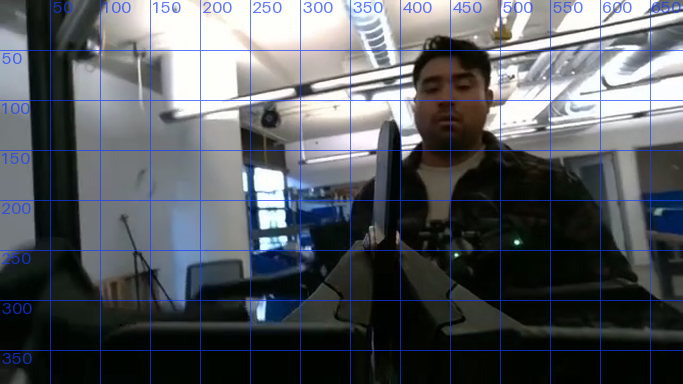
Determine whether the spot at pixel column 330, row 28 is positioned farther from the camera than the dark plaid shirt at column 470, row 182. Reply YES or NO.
YES
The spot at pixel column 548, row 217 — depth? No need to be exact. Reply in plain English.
Maybe 0.7 meters.
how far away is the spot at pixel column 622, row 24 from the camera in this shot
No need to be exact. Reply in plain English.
It's roughly 2.1 meters from the lens.
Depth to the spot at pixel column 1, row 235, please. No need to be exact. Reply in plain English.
Depth: 2.3 meters.
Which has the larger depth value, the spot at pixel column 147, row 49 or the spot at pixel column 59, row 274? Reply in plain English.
The spot at pixel column 147, row 49 is further away.
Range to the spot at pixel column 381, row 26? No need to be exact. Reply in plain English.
2.6 meters from the camera.
